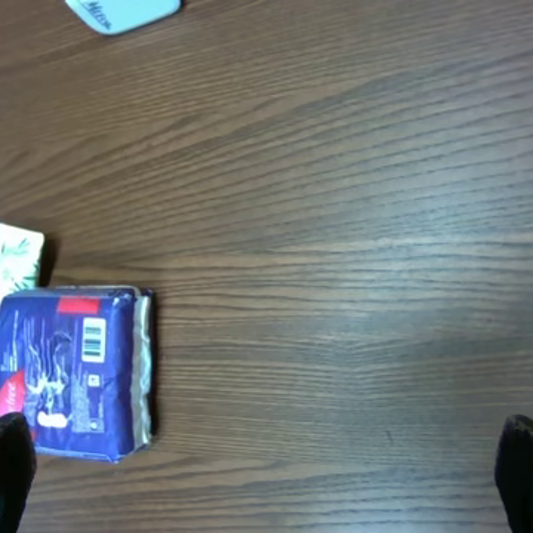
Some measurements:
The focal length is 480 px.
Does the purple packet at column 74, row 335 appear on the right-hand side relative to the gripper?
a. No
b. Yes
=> a
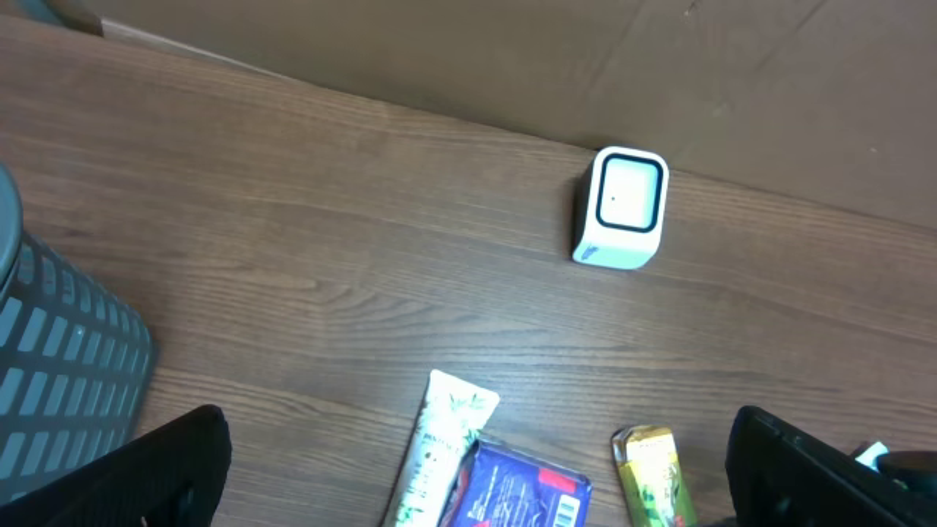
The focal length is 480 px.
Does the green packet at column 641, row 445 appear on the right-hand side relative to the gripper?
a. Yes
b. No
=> a
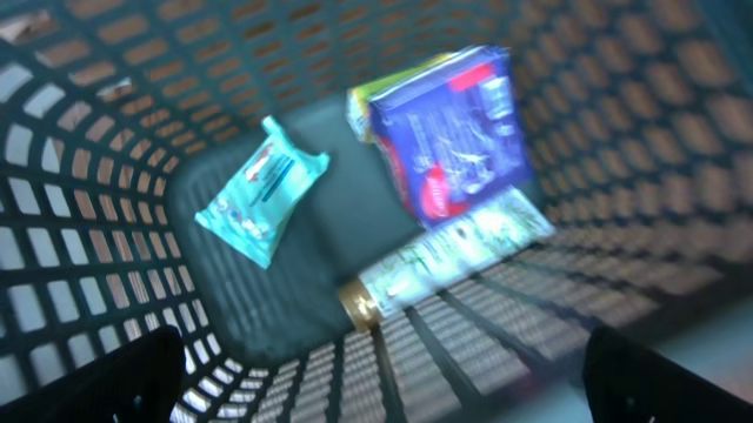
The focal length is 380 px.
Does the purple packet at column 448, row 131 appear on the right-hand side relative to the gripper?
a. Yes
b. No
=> a
